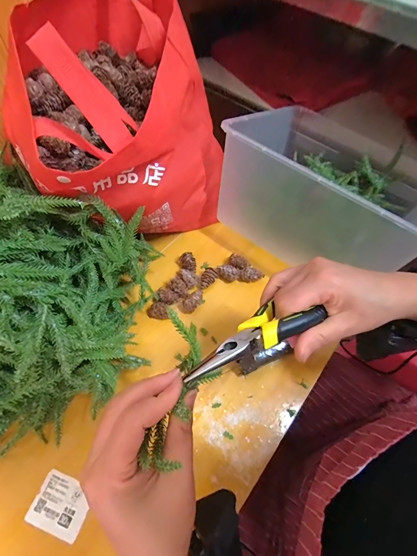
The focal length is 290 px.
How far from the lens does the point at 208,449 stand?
1.137 feet

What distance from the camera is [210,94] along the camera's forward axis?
0.643 meters

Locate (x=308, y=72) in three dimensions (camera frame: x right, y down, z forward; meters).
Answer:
(0.194, -0.399, 0.571)

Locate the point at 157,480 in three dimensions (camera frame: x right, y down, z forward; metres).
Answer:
(-0.031, 0.124, 0.180)

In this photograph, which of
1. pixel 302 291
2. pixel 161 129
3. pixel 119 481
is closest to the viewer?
pixel 119 481

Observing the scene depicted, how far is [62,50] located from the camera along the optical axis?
223 millimetres

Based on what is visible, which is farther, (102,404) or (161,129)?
(102,404)

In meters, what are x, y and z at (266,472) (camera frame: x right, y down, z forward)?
(0.078, 0.261, 0.395)

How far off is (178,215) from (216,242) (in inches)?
3.95

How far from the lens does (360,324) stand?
0.236 metres

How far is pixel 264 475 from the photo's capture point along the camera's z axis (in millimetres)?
394

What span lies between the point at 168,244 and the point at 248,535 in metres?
0.402

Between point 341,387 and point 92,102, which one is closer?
point 92,102

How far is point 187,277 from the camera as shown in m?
0.439

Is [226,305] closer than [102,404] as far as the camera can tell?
No

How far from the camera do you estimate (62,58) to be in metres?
0.225

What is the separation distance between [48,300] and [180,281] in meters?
0.191

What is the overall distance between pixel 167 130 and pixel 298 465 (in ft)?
1.477

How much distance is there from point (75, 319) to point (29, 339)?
0.046 meters

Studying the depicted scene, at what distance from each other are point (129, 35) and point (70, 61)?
14.91 inches

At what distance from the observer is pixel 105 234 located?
32.5cm

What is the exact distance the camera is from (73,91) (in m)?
0.238

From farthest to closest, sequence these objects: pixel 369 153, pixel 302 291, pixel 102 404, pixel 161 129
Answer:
pixel 369 153 → pixel 102 404 → pixel 161 129 → pixel 302 291
